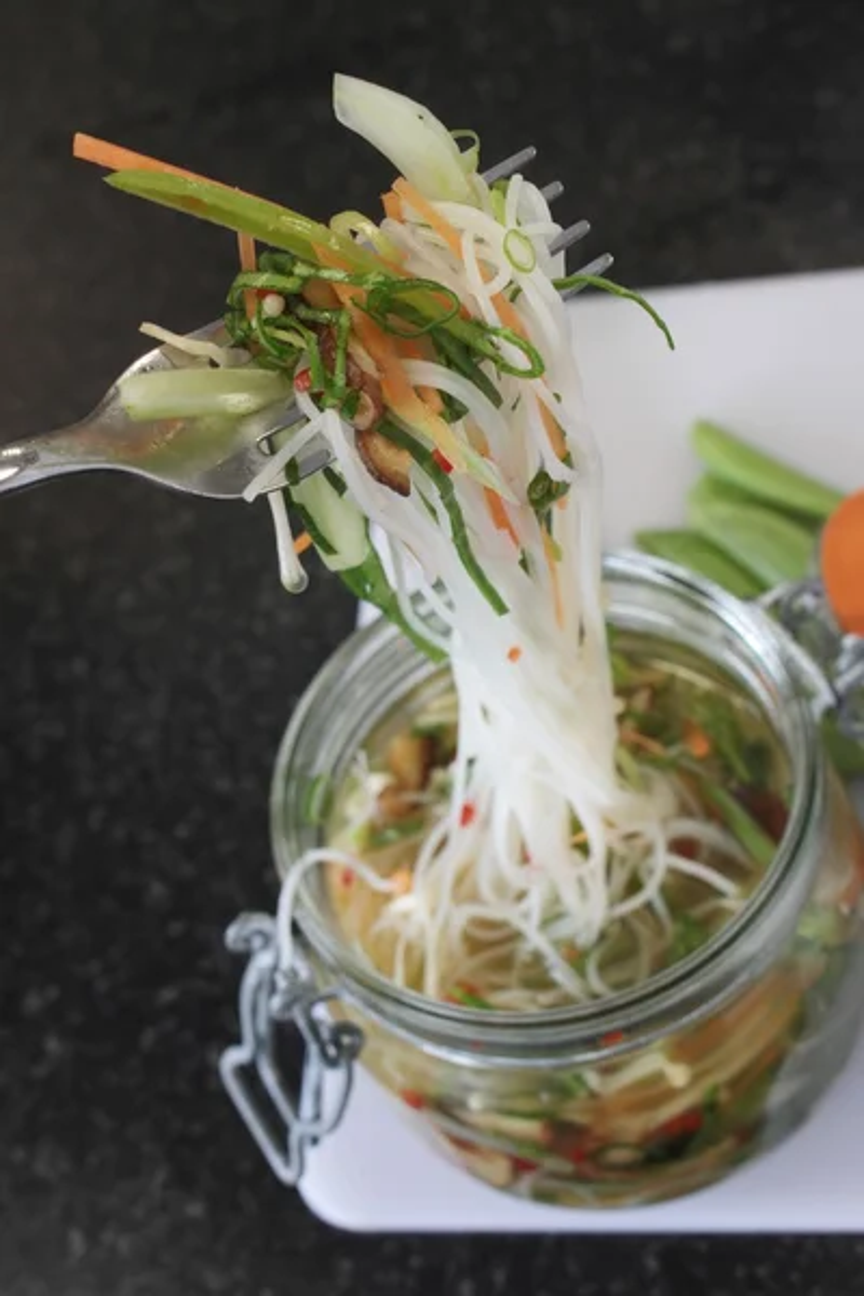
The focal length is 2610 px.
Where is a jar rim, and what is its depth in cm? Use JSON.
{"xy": [681, 975], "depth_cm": 44.7}
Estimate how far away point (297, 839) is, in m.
0.492
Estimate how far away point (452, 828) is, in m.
0.497
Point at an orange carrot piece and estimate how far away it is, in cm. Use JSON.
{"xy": [124, 158], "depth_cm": 39.3}
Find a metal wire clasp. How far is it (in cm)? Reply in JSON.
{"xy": [260, 1055], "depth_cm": 51.0}
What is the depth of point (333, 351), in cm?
39.5
